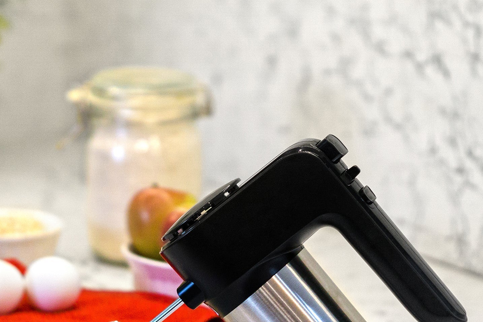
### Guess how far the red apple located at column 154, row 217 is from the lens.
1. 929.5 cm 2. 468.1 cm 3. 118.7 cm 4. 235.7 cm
3

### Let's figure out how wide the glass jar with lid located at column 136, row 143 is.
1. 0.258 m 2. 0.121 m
2

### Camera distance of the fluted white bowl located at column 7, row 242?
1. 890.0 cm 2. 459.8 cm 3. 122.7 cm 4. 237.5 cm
3

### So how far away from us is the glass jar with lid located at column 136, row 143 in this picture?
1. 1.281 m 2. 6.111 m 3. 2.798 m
1

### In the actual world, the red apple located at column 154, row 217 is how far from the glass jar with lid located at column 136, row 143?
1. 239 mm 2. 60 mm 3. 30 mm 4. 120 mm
4

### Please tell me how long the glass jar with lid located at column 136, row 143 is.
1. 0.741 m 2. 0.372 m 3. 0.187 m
3

